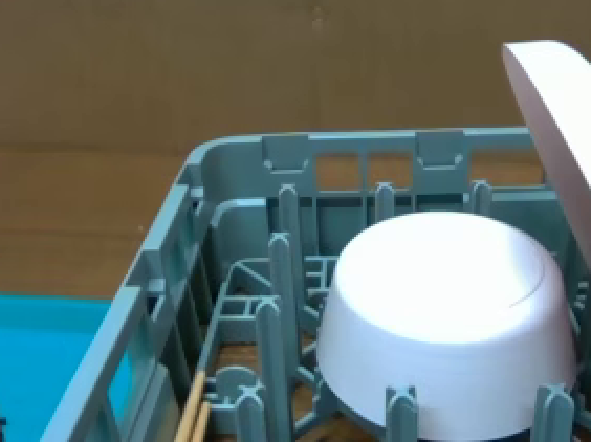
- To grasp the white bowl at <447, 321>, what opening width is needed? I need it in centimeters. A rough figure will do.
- About 10 cm.
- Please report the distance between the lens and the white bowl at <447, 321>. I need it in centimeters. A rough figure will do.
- About 26 cm.
